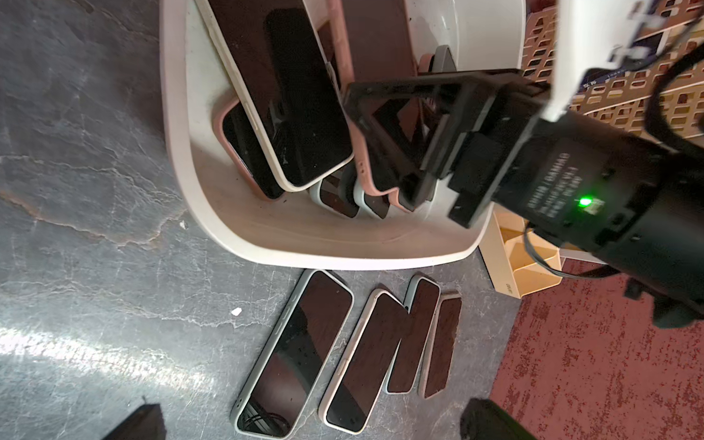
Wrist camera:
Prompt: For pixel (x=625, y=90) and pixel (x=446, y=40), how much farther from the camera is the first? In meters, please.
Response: 0.090

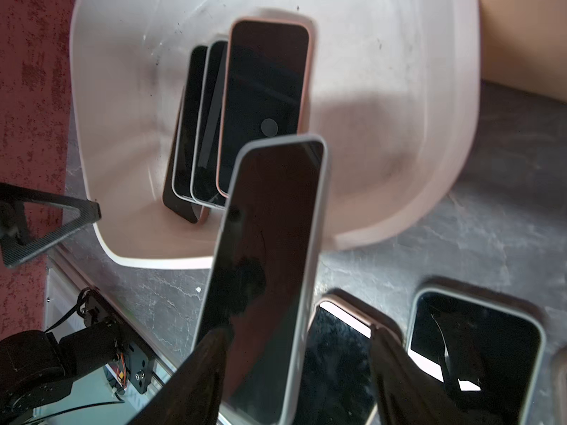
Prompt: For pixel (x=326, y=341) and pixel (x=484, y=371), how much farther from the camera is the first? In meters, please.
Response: 0.059

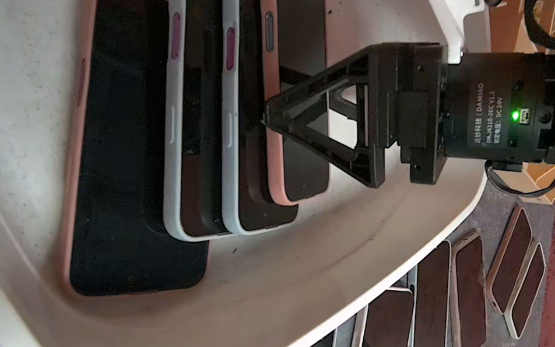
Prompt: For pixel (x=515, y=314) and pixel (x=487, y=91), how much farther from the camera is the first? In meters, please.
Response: 0.352

